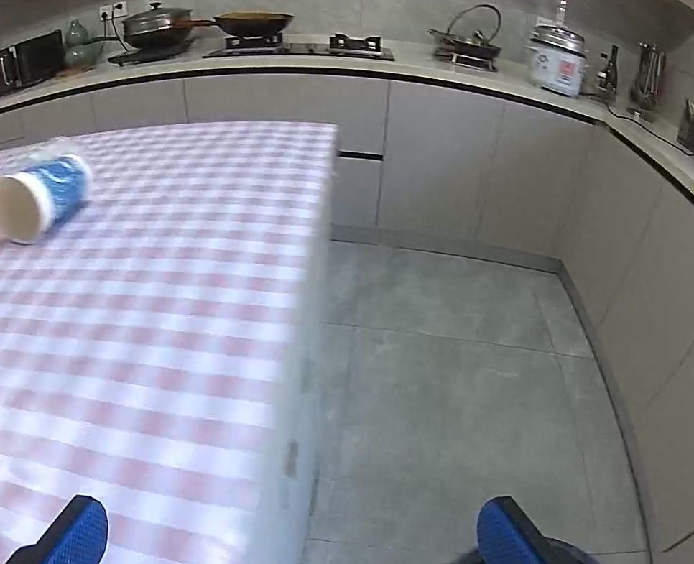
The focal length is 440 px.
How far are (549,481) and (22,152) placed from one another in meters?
1.474

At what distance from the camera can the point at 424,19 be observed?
181.2cm

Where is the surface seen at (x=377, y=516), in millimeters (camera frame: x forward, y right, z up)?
(992, 89, -579)

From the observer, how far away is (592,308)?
1572 millimetres

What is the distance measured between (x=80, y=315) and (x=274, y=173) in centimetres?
24.3

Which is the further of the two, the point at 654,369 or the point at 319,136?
the point at 654,369

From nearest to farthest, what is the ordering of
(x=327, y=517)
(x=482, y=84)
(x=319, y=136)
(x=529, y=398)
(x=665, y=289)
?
(x=319, y=136) → (x=327, y=517) → (x=665, y=289) → (x=529, y=398) → (x=482, y=84)

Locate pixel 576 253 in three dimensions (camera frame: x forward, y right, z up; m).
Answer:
(1.718, 0.984, 0.165)

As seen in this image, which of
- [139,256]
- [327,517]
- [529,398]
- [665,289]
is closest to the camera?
[139,256]

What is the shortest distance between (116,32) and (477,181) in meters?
1.925

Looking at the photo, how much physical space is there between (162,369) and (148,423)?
0.036m

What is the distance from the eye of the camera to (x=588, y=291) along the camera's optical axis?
5.281 feet

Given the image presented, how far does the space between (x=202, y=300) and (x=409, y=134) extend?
1526 mm

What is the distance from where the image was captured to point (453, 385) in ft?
4.474

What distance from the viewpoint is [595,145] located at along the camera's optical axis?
1.526 m

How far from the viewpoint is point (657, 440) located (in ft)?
3.361

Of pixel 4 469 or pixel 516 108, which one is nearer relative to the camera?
pixel 4 469

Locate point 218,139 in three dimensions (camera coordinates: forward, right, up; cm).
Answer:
(51.6, -15.3, 18.4)

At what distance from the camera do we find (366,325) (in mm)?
1553

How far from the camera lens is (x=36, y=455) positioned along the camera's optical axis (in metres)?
0.166

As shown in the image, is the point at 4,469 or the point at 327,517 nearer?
the point at 4,469

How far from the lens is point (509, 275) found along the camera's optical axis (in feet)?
6.229

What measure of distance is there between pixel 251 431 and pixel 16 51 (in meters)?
2.380
